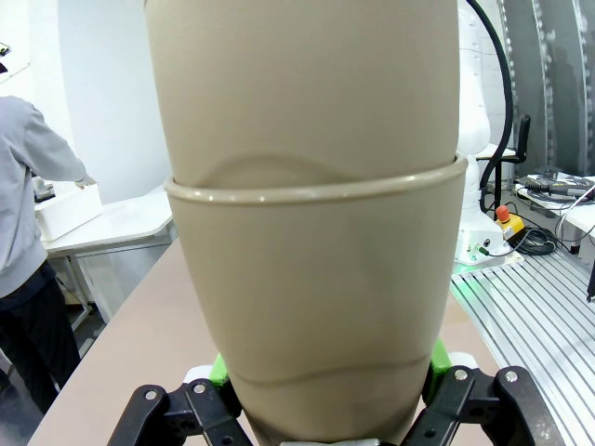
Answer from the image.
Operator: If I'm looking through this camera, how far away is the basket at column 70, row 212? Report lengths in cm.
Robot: 119.5 cm
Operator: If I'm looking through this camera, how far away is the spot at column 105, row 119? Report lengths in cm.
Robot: 189.4 cm
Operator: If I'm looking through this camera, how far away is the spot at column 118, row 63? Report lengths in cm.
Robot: 202.0 cm
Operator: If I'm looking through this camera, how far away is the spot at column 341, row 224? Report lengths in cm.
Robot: 6.2 cm
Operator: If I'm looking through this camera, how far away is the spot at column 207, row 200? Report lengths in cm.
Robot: 6.5 cm
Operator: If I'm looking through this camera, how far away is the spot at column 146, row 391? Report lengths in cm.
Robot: 8.8 cm
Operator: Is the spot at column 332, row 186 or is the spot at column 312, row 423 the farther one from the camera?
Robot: The spot at column 312, row 423
